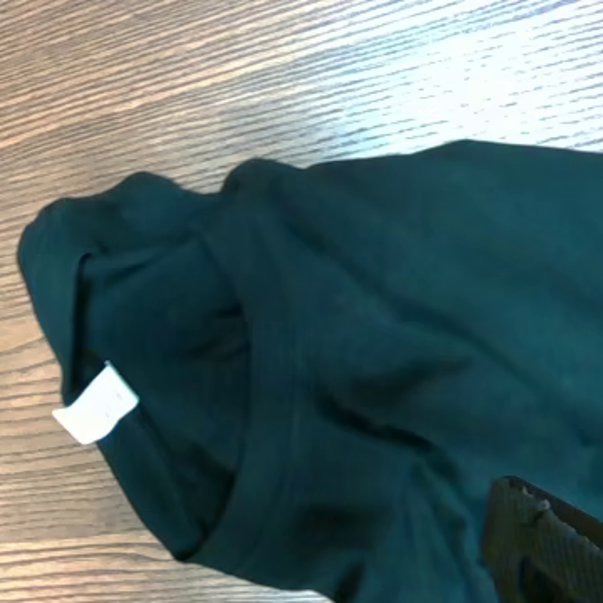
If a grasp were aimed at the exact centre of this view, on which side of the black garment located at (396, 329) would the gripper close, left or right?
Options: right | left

left

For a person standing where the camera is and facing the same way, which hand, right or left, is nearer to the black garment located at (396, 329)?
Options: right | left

right

